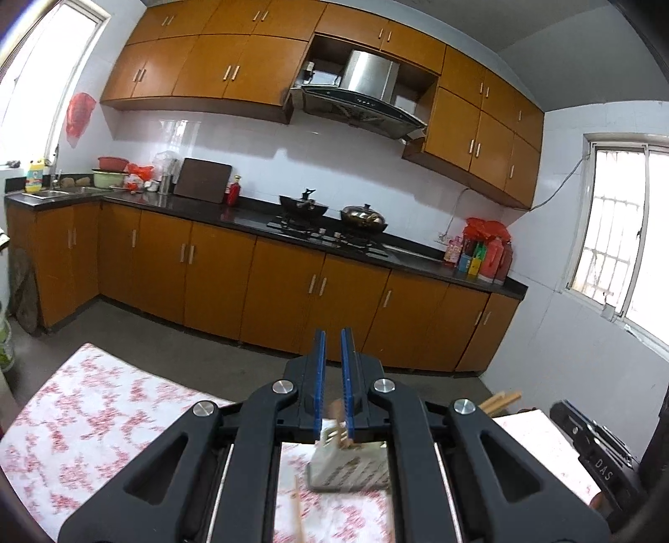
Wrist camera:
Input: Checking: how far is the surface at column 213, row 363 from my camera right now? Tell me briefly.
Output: 1.28 m, roughly.
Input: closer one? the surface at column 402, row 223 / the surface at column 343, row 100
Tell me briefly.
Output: That would be the surface at column 343, row 100.
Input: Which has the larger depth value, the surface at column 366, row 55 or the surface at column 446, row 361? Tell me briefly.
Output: The surface at column 446, row 361.
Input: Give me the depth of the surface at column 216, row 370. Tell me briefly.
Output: Approximately 1.25 m.
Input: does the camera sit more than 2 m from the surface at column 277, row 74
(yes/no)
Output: no
